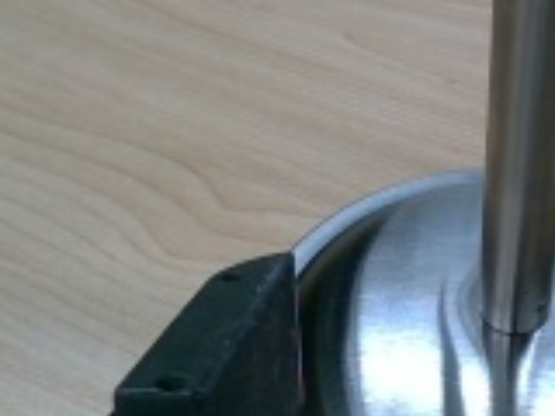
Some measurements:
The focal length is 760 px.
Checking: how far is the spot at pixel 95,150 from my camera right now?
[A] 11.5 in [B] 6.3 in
[A] 11.5 in
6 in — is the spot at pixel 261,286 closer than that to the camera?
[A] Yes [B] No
[A] Yes
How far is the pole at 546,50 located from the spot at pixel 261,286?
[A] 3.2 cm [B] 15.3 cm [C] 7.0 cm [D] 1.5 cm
[C] 7.0 cm
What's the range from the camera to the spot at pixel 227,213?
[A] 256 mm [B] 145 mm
[A] 256 mm
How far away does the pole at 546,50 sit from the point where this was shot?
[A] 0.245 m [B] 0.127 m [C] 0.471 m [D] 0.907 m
[B] 0.127 m
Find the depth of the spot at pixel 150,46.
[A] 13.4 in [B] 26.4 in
[A] 13.4 in
